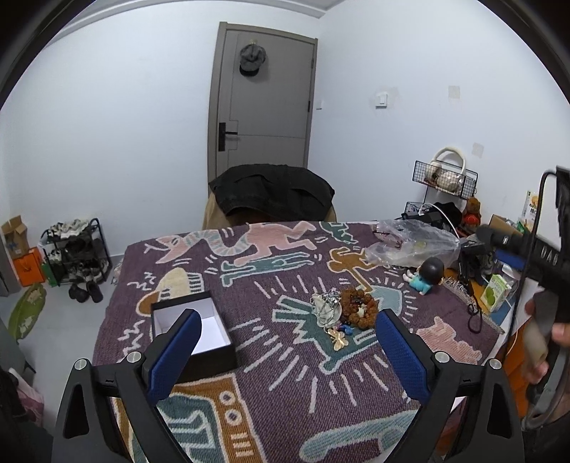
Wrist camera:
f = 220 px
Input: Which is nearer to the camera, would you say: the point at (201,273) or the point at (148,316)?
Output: The point at (148,316) sits closer.
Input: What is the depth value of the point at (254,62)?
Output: Looks like 120.0 cm.
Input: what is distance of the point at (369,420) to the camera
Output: 20.1 cm.
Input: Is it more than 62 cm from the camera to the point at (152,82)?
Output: yes
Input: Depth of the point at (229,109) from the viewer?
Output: Estimated at 142.4 cm.
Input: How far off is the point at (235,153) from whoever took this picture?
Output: Depth: 163.0 cm.
